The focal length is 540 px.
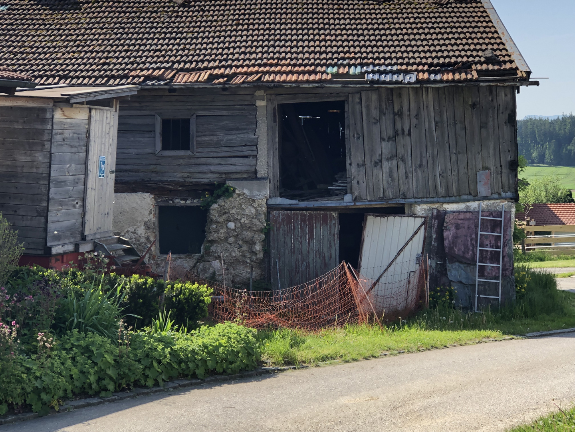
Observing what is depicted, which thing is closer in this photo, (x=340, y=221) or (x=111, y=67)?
(x=111, y=67)

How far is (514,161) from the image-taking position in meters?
12.1

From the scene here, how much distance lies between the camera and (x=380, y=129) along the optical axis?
12266 millimetres

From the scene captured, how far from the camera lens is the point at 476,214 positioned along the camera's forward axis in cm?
1205

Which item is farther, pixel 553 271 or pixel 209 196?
pixel 553 271

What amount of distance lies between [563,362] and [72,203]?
27.8ft

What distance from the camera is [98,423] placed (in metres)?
5.43

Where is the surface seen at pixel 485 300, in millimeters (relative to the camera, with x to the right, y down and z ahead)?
(4395, 1876, 11945)

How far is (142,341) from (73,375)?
111 cm

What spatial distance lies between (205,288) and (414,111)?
654 centimetres

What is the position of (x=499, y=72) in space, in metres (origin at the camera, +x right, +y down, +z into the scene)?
(4.54, -3.07, 11.52)

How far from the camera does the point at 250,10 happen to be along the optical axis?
14.3 m

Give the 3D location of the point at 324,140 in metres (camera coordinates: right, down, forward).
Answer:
(1.21, -2.50, 17.88)

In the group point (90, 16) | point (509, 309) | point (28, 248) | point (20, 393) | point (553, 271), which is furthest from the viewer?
point (553, 271)

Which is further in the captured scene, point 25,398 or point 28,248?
point 28,248

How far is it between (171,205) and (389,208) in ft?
17.6

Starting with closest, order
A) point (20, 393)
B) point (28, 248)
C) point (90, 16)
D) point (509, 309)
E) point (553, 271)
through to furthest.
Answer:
point (20, 393)
point (28, 248)
point (509, 309)
point (90, 16)
point (553, 271)

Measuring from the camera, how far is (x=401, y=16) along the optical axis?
45.4ft

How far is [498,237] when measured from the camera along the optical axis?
11.9m

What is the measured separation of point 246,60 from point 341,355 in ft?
23.9

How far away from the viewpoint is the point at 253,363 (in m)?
7.33

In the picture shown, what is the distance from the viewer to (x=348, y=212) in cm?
1377

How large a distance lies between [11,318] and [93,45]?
872 centimetres
